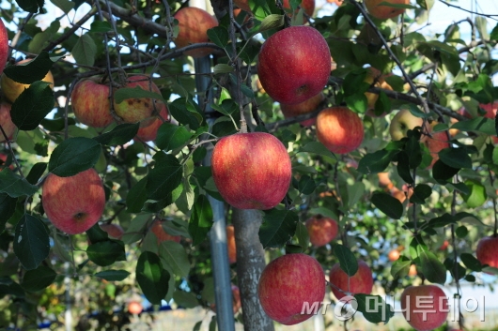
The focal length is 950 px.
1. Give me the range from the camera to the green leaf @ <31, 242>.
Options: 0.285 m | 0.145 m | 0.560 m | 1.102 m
1.102 m
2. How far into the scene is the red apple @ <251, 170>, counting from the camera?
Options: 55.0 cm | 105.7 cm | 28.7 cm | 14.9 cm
105.7 cm
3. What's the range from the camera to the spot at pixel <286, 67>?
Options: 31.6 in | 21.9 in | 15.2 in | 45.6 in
45.6 in
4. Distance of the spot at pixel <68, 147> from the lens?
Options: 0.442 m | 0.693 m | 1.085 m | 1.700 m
1.085 m
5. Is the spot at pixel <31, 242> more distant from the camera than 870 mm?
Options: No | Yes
Yes
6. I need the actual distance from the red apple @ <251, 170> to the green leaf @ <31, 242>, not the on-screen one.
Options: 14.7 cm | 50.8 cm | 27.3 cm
27.3 cm
